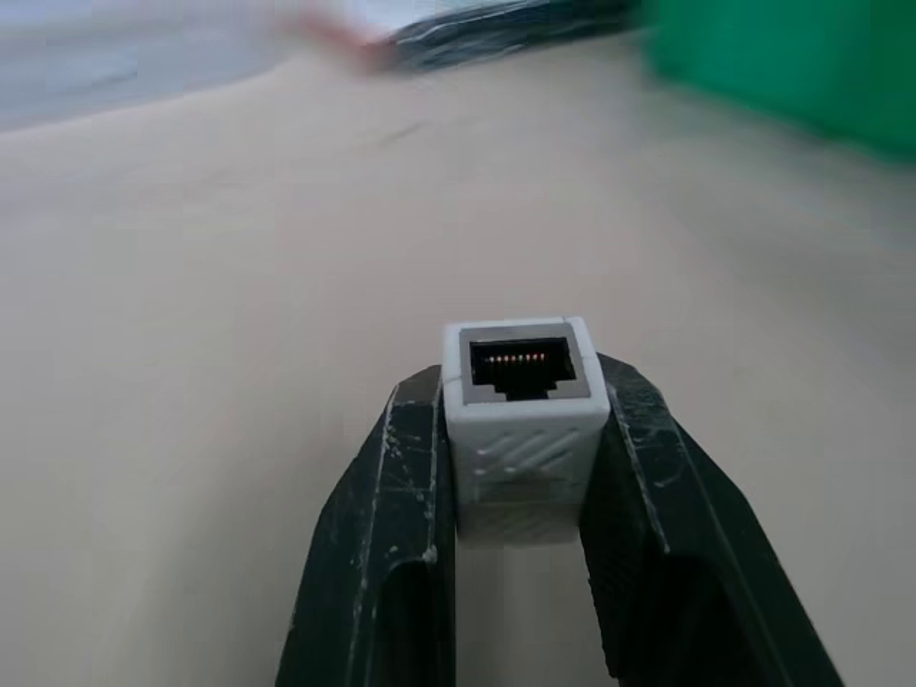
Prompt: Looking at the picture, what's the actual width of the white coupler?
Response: Around 0.019 m.

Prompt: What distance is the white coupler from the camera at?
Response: Around 0.069 m.

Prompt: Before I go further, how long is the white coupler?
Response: Around 0.032 m.

